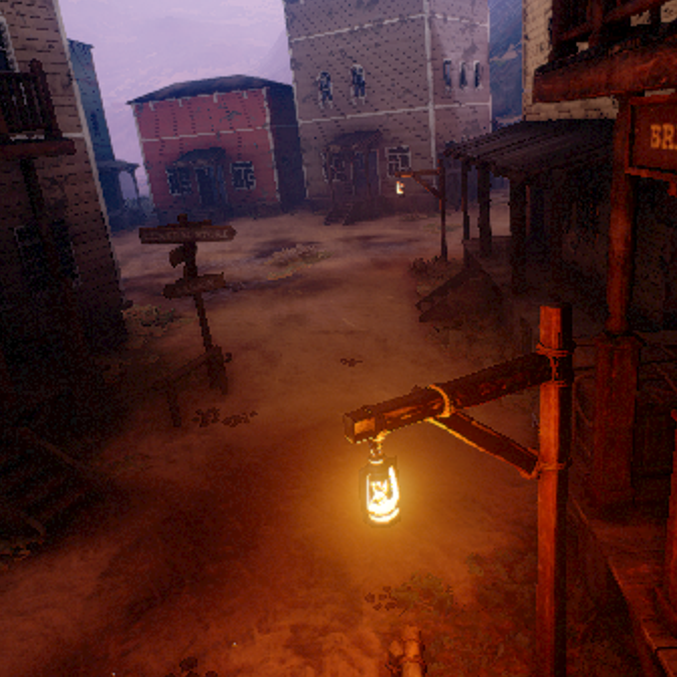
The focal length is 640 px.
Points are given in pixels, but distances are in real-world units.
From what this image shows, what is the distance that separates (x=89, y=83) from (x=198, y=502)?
41.3 meters

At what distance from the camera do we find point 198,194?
39.0m

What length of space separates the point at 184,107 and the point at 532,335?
31.5m

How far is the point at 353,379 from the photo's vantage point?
12.6 meters

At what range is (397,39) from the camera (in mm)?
31796

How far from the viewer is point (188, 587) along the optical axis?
7.08 m

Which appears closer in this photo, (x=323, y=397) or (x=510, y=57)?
(x=323, y=397)

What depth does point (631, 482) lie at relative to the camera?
5895mm

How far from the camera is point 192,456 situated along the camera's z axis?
10.2m

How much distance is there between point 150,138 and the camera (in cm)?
3855

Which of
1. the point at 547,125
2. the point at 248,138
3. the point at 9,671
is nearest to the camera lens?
the point at 9,671

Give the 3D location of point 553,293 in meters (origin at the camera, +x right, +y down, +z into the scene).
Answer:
(3.42, -0.71, 10.24)

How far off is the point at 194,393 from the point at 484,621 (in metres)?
8.07

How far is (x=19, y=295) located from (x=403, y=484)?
9414mm

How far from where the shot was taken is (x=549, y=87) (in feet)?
16.2

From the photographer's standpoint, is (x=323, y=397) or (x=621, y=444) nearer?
(x=621, y=444)

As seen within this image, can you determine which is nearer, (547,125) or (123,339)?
(547,125)

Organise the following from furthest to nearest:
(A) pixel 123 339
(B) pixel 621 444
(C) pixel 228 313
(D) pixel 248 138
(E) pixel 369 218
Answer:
(D) pixel 248 138 → (E) pixel 369 218 → (C) pixel 228 313 → (A) pixel 123 339 → (B) pixel 621 444

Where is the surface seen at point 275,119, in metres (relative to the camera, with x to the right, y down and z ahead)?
(-3.60, -12.43, 37.76)

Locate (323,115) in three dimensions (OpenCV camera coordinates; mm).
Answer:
(-777, -11838, 35238)

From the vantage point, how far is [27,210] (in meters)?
13.8

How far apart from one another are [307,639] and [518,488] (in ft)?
11.5

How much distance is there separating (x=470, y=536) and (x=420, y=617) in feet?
4.78
